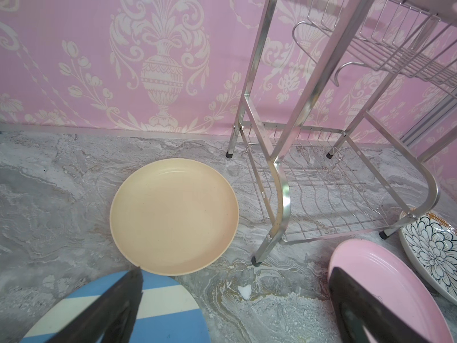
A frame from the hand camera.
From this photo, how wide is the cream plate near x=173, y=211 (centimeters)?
19.5 cm
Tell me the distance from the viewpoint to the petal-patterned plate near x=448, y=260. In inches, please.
Depth: 17.1 in.
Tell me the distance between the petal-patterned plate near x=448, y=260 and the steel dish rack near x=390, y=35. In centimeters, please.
approx 49.3 cm
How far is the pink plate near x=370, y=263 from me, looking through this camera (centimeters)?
Depth: 36.8 cm.
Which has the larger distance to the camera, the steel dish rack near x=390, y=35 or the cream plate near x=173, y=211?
Farther: the steel dish rack
